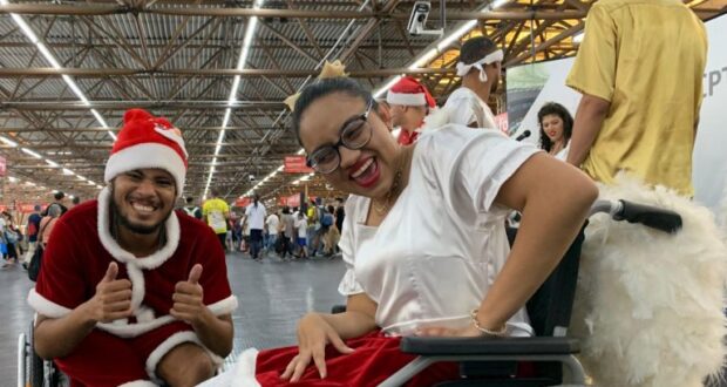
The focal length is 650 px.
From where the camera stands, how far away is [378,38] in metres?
12.9

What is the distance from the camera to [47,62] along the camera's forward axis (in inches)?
536

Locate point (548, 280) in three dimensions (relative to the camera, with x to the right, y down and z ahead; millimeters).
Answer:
(399, 189, 1405)

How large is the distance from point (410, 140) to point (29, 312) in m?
4.92

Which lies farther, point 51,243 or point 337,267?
point 337,267

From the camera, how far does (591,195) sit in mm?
1123

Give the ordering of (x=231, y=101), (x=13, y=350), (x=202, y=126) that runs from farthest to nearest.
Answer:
(x=202, y=126)
(x=231, y=101)
(x=13, y=350)

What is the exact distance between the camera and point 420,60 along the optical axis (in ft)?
38.6

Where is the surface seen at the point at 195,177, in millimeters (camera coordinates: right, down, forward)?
(-10346, -973, 39969)

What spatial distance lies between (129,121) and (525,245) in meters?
1.36

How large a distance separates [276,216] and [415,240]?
1514 centimetres

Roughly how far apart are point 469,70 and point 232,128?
56.9 feet

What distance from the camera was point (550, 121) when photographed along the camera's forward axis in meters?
3.71

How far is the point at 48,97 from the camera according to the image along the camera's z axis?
1705 centimetres

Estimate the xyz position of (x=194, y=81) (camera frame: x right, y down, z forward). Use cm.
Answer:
(-434, -287, 1664)

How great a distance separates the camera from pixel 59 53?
13359 millimetres

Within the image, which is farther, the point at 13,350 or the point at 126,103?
the point at 126,103

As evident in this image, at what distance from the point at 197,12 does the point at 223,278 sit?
8.28m

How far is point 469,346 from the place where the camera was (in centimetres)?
109

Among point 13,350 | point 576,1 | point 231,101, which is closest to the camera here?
point 13,350

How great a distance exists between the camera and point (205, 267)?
194 cm

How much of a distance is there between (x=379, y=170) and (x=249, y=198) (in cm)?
3816

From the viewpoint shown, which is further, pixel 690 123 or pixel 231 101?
pixel 231 101
